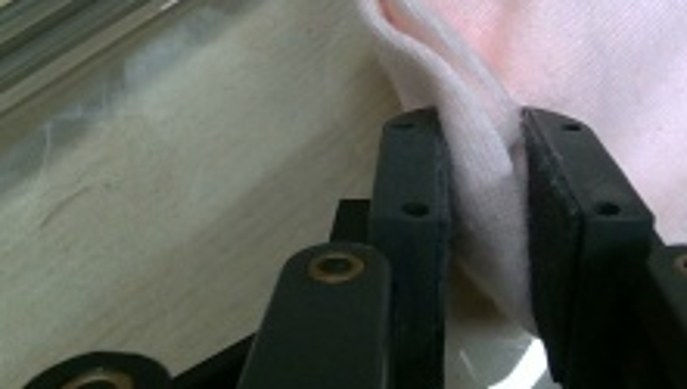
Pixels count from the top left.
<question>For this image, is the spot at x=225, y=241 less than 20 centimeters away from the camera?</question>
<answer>Yes.</answer>
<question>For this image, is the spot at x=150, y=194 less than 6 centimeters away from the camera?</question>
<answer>No.</answer>
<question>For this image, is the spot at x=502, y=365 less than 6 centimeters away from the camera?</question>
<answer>No.</answer>
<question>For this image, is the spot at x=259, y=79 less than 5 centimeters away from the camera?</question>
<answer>No.</answer>
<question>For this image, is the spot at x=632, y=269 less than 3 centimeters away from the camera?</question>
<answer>No.</answer>
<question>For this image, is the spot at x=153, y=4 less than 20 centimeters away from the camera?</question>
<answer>Yes.</answer>
